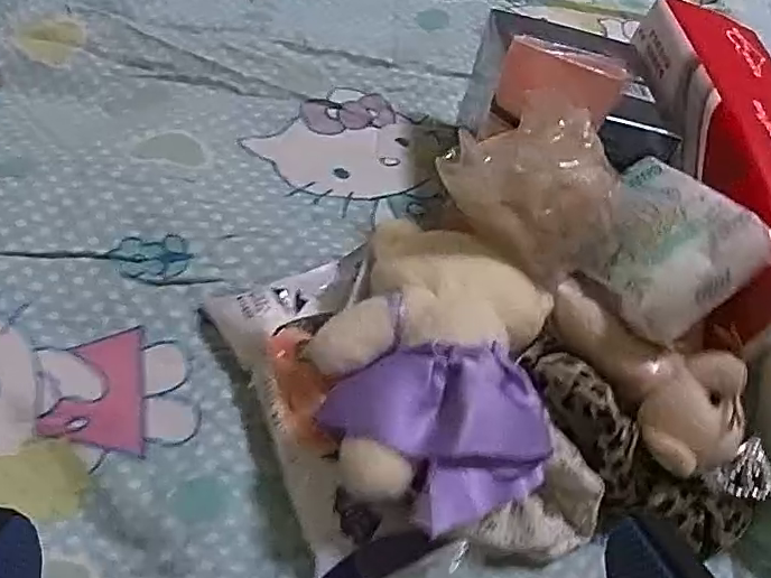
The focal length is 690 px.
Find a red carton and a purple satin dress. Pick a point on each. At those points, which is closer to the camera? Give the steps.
Red carton: at (717, 82), depth ≈ 24.5 cm
Purple satin dress: at (456, 406), depth ≈ 17.5 cm
Depths: 17.5 < 24.5
Closer: purple satin dress
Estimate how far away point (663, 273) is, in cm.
20.2
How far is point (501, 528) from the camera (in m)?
0.202
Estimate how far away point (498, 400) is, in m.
0.177
